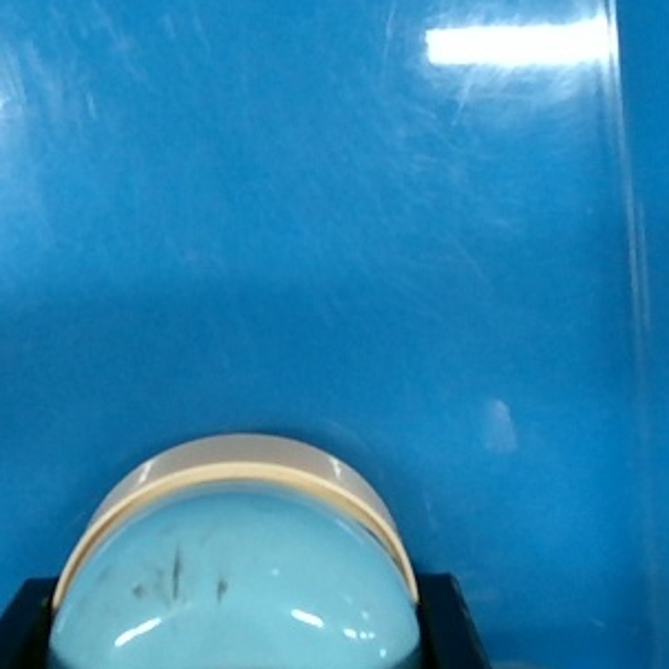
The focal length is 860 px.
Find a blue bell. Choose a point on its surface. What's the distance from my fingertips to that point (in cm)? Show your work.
Where the fingertips would meet: at (237, 610), depth ≈ 16.4 cm
Blue bell: at (237, 652), depth ≈ 11.6 cm
Ahead = object depth − fingertip depth = 11.6 − 16.4 = -4.8 cm
Right of the fingertips ≈ 0.3 cm
Down from the fingertips ≈ -1.1 cm
Total distance = √(ahead² + right² + down²) = √((-4.8)² + 0.3² + (-1.1)²) = 4.9 cm
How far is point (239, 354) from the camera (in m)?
0.158
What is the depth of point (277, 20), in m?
0.150
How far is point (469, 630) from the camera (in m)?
0.132
